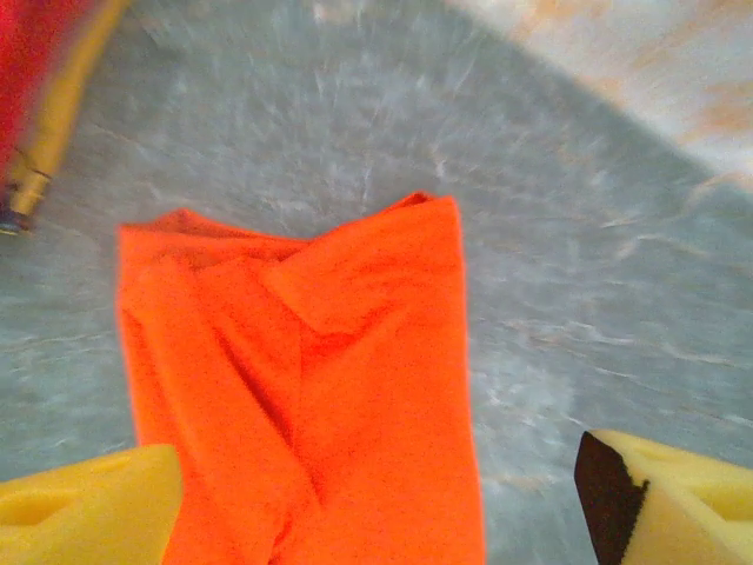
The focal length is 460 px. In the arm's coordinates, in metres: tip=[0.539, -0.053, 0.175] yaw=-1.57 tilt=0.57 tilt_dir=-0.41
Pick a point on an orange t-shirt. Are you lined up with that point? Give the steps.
Orange t-shirt: at (306, 390)
Spot straight below the gripper: (307, 369)
Offset right in the image ~ 0.000 m
Offset up in the image ~ -0.010 m
Image right, in the arm's axes = (cos(yaw), sin(yaw)) = (cos(-1.57), sin(-1.57)) = (0.001, -1.000)
Image up, in the arm's axes = (-sin(yaw), cos(yaw)) = (1.000, 0.001)
Move = offset right * image right + offset up * image up = 0.000 * (0.001, -1.000) + (-0.010) * (1.000, 0.001) = (-0.010, 0.000) m
Goal = tip + move = (0.539, -0.053) + (-0.010, 0.000) = (0.529, -0.053) m
Distance to move = sqrt((-0.010)**2 + 0.000**2) = 0.010 m
Lined up (within 0.02 m)? 0.010 < 0.02, so yes
